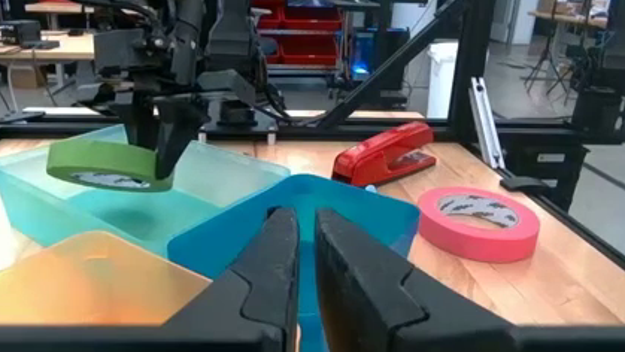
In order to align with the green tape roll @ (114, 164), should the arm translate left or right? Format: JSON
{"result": "left"}
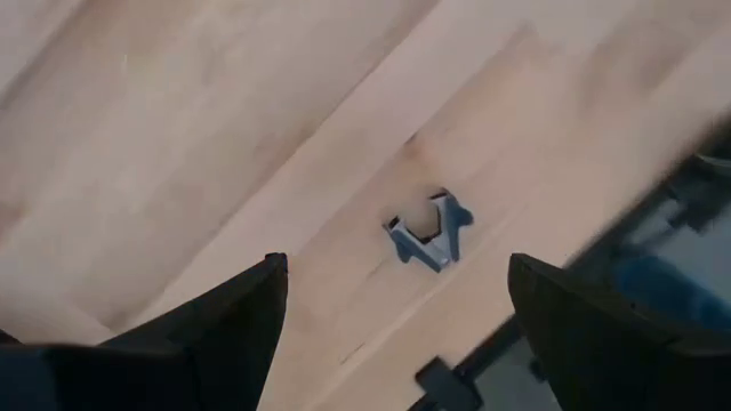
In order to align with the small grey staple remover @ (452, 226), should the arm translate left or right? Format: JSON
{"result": "right"}
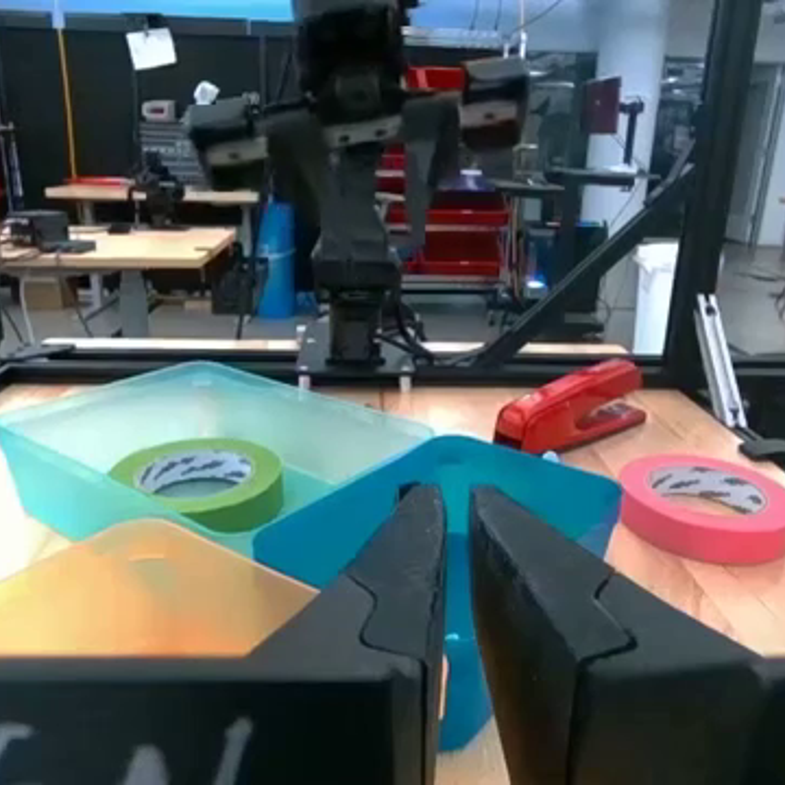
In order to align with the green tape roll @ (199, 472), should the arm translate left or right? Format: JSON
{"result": "left"}
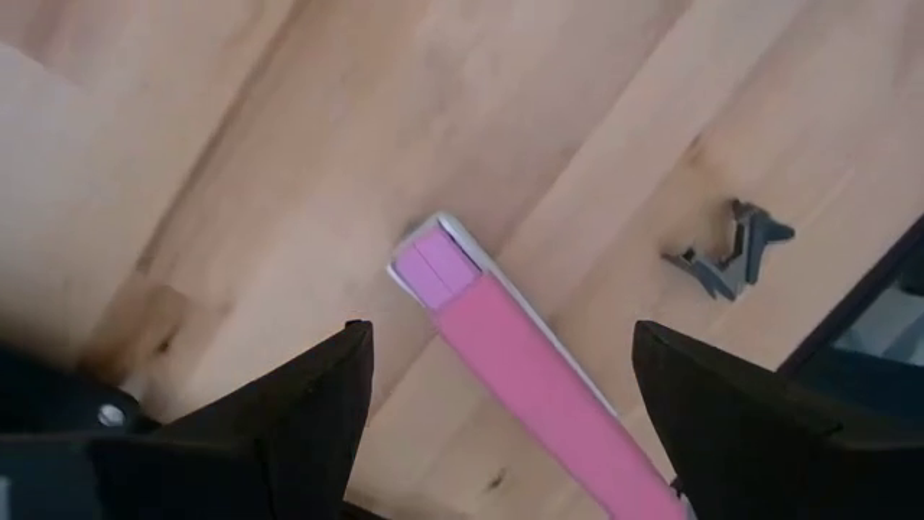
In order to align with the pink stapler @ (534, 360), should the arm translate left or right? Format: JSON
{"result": "right"}
